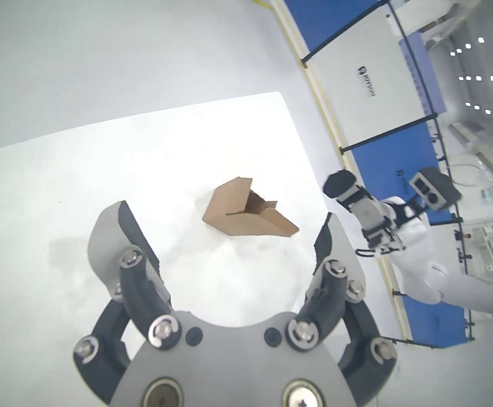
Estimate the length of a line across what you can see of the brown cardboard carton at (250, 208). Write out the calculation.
Real span ≈ 10.7 cm
Edge pixels: (250, 235), (251, 178)
Span in the image = sqrt((251 - 250)^2 + (235 - 178)^2) = 57 px
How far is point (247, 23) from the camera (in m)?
1.849
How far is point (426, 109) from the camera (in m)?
2.007
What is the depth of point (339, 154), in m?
2.841
